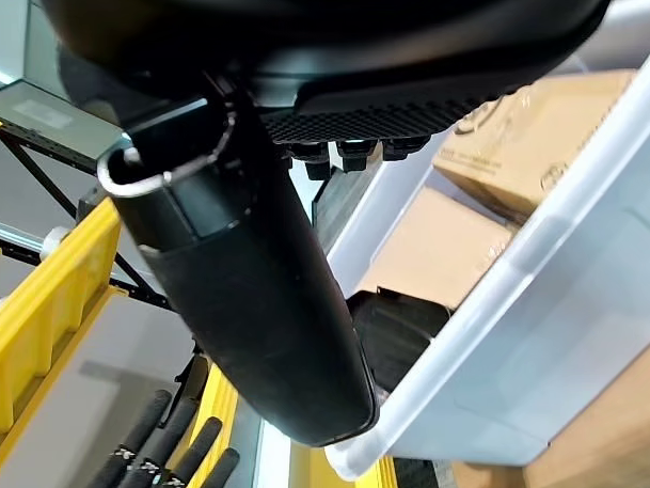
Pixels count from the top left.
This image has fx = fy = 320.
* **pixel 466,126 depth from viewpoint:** 39.9 centimeters
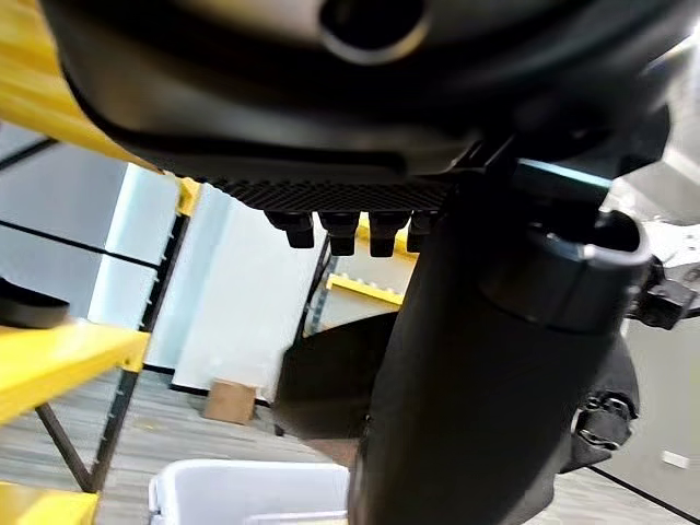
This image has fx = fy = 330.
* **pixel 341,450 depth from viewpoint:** 10.0 centimeters
